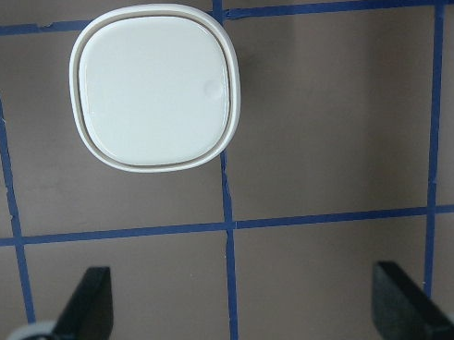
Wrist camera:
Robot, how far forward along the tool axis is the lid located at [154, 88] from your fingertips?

17.7 centimeters in the pointing direction.

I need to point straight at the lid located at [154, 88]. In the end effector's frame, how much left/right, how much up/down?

Move the gripper 5.3 centimeters to the left and 6.6 centimeters up.

